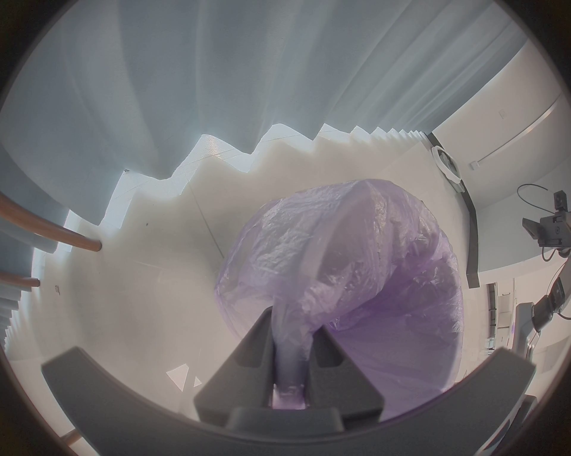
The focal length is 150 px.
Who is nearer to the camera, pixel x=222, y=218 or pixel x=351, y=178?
Pixel x=222, y=218

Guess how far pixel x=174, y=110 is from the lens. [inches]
7.5 inches

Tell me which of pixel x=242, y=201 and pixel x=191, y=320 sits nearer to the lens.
Pixel x=191, y=320

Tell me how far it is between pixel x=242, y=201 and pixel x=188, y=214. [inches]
5.5 inches

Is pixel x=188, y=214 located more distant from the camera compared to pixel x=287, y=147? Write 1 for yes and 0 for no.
0

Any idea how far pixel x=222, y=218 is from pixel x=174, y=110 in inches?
9.8 inches

